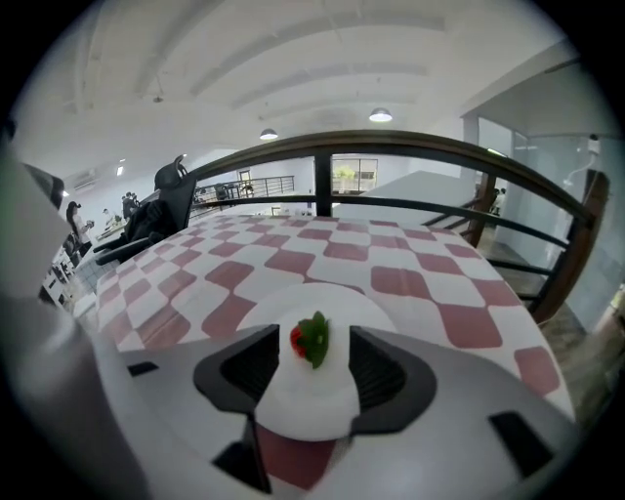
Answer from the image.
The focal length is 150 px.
I need to know: is the white plate located at (321, 297) over 34 centimetres from the camera? Reply YES or NO. Answer: NO
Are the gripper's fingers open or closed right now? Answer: Open
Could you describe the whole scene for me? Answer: A wide fisheye view looks across a table with a red and white checkered cloth, with a gripper in front and a small red and green object on a white plate. Behind the table is a dark railing, and beyond it a bright indoor space with a pale ceiling and hanging lamps. A black chair stands to the left, and there are glass panels on the right.
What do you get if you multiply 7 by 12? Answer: Multiplying 7 by 12 gives 84.
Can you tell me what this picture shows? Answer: A gripper with black fingers reaches over a white plate holding a small red and green item, on a table with a checkered cloth.
How long would a straight line from the white plate located at (321, 297) to the spot at pixel (430, 262) be? Reply in plain English. Answer: Somewhere around 21.2 centimetres.
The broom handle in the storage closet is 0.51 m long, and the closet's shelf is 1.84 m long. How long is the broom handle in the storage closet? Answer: 0.51 m
